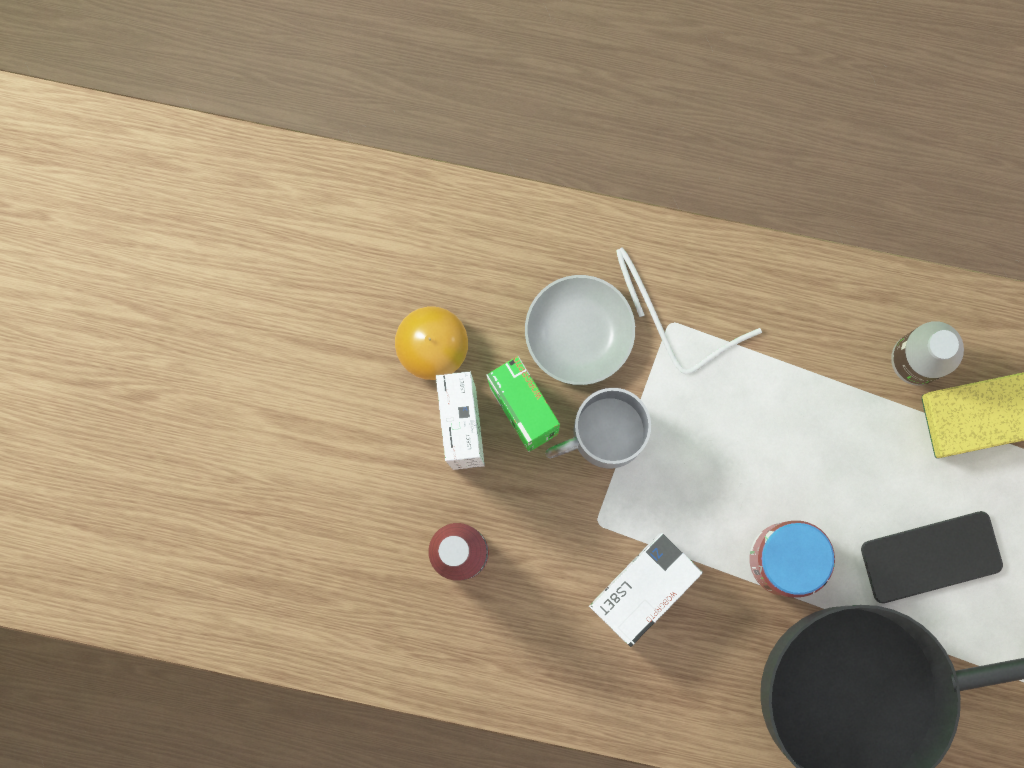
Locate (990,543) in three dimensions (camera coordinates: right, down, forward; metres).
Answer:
(0.526, 0.175, 2.352)

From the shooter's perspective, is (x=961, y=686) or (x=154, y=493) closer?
(x=961, y=686)

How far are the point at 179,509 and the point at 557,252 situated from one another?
20.02 inches

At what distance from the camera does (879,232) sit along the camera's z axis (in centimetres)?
310.6

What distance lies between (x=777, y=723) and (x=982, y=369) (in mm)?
453

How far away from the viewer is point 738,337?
7.804 feet

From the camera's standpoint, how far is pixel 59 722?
10.037ft

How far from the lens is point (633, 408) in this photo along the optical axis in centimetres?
237.4

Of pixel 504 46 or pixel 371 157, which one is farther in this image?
pixel 504 46

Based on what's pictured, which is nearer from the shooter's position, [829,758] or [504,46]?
[829,758]

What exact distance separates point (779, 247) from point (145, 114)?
72.8cm

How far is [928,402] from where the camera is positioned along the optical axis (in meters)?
2.339

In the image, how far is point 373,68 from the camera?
10.287ft

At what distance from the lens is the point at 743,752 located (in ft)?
7.695

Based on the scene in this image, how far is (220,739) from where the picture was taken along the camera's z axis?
3054 mm

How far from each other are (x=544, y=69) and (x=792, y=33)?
0.367m

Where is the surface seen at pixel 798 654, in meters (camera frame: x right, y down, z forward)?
(0.314, 0.297, 2.348)
